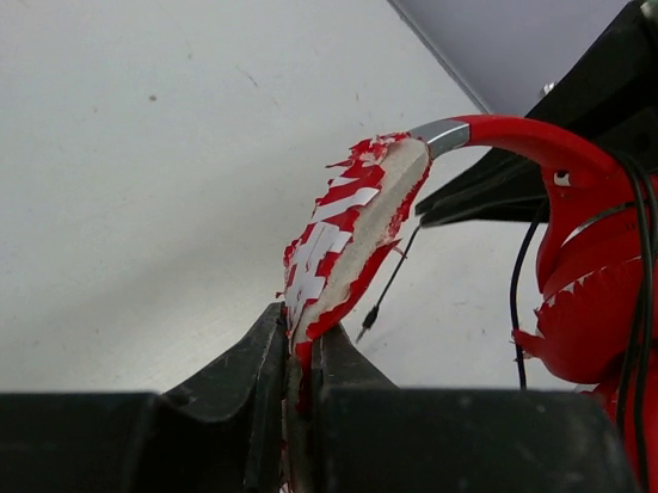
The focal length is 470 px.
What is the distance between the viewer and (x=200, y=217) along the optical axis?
0.43 meters

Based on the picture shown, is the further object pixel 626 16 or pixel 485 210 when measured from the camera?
pixel 485 210

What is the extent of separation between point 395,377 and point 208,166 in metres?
0.27

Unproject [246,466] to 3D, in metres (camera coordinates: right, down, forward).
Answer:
(-0.011, 0.029, 0.061)

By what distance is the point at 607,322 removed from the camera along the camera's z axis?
0.15 metres

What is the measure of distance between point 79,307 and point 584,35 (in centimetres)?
62.6

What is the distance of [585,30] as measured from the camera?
57.3 cm

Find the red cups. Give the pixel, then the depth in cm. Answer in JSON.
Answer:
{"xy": [616, 309], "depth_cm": 15.0}

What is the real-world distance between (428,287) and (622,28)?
33.0 cm

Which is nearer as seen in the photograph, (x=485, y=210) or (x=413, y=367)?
(x=485, y=210)

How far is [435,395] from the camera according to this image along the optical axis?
0.03 metres

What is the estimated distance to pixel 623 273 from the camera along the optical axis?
0.485 ft

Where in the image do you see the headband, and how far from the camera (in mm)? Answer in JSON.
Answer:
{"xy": [342, 238], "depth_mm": 112}

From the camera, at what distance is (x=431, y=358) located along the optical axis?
447mm

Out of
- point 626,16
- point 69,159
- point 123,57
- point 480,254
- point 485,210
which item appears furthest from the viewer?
point 480,254

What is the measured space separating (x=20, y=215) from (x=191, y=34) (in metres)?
0.27

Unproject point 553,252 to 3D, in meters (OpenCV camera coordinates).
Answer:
(0.086, 0.002, 0.179)

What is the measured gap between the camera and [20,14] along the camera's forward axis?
0.45 m

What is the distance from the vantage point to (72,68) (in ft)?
1.46
